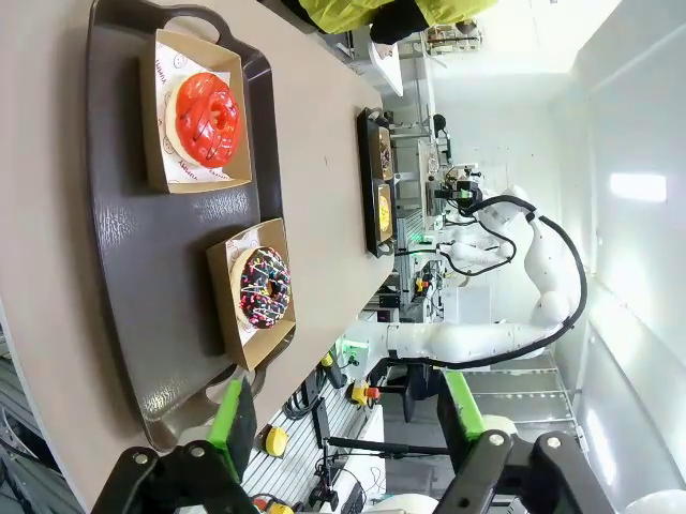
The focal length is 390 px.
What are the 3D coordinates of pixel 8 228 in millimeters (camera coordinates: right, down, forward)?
(-216, -22, 182)

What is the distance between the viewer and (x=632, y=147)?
270.2 cm

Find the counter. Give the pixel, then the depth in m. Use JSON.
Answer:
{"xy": [310, 140], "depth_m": 0.650}

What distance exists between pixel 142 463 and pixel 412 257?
274.9cm

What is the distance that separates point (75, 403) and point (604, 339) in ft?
14.61

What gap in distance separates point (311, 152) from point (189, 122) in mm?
361

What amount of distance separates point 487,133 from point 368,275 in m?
4.58

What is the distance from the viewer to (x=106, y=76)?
250mm

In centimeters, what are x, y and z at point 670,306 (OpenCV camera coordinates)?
(249.7, 33.9, 218.0)

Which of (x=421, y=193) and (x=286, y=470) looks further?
(x=421, y=193)

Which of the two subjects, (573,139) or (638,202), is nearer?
(638,202)

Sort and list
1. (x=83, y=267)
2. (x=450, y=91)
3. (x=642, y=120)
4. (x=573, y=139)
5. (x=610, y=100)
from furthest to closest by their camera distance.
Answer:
(x=450, y=91), (x=573, y=139), (x=610, y=100), (x=642, y=120), (x=83, y=267)

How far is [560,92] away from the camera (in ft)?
13.80

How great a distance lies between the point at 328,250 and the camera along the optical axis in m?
0.73

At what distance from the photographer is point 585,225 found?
417.1cm

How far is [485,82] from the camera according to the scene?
14.635 ft

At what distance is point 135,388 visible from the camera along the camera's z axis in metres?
0.28

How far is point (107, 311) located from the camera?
264 millimetres
